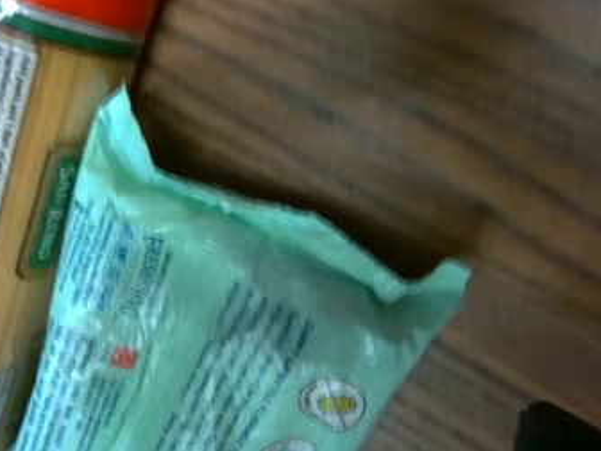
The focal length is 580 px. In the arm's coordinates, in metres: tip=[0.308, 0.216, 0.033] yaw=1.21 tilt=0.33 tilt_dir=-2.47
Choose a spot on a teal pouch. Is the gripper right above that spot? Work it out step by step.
Teal pouch: pixel (237, 340)
Spot straight below the gripper: (278, 378)
Error right in the image ~ -0.009 m
Error up in the image ~ 0.007 m
Image right, in the arm's axes = (cos(yaw), sin(yaw)) = (cos(1.21), sin(1.21)) = (0.353, 0.936)
Image up, in the arm's axes = (-sin(yaw), cos(yaw)) = (-0.936, 0.353)
Move = error right * image right + error up * image up = -0.009 * (0.353, 0.936) + 0.007 * (-0.936, 0.353) = (-0.010, -0.006) m
Target = tip + move = (0.308, 0.216) + (-0.010, -0.006) = (0.298, 0.210) m
Length of the move = sqrt((-0.010)**2 + (-0.006)**2) = 0.012 m
Lined up (within 0.02 m)? 0.012 < 0.02, so yes
